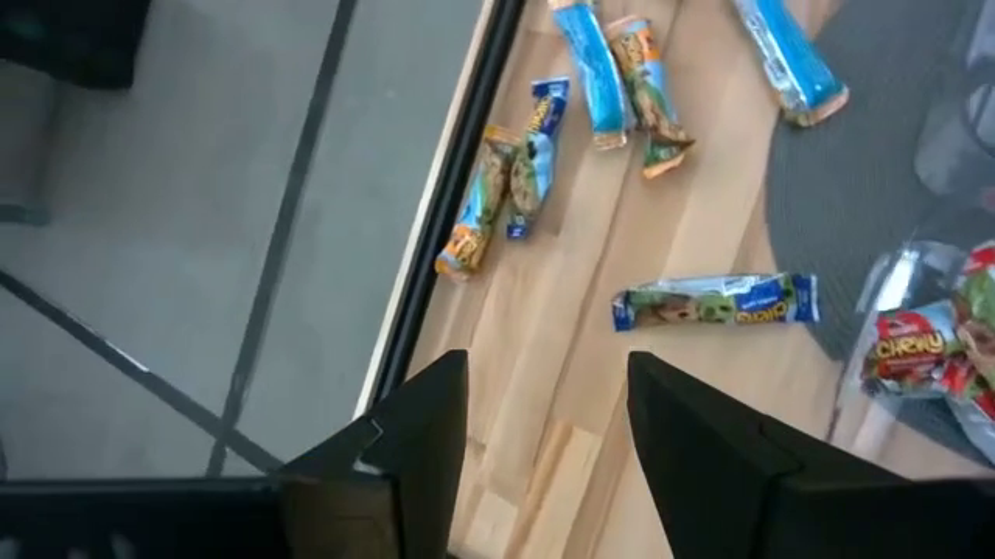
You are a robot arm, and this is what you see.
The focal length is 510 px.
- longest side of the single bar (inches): 5.2
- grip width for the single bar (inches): 1.3
